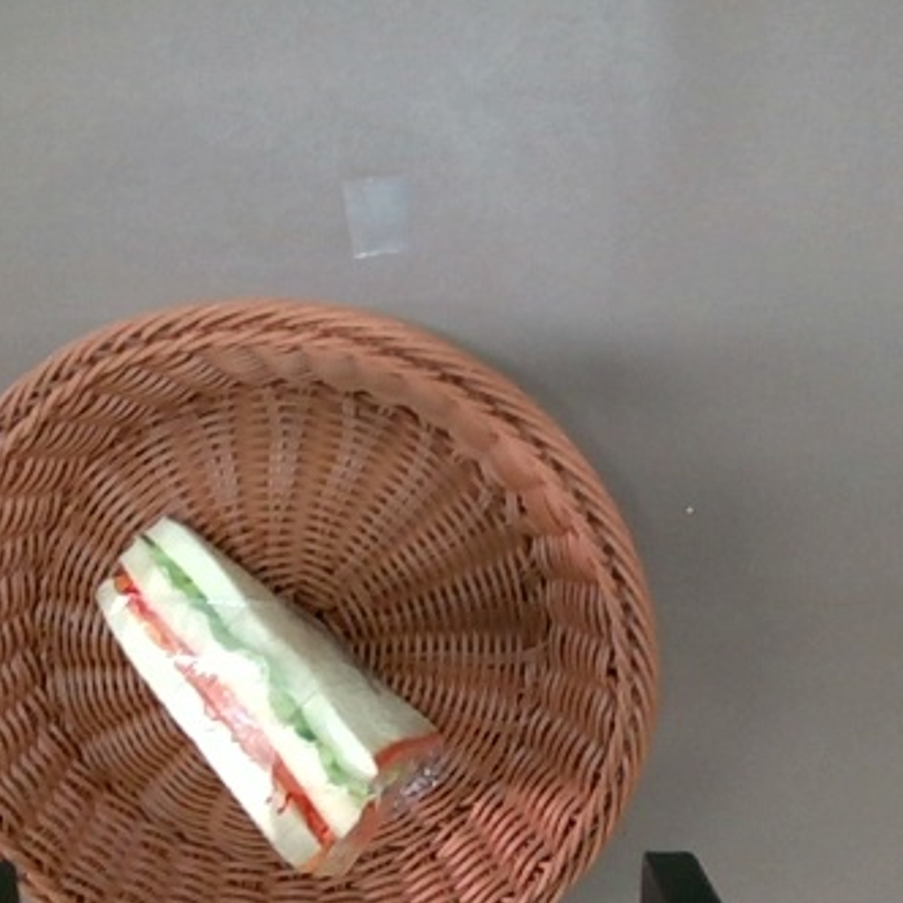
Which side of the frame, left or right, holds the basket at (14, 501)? left
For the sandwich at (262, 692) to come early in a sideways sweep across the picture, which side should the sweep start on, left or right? left
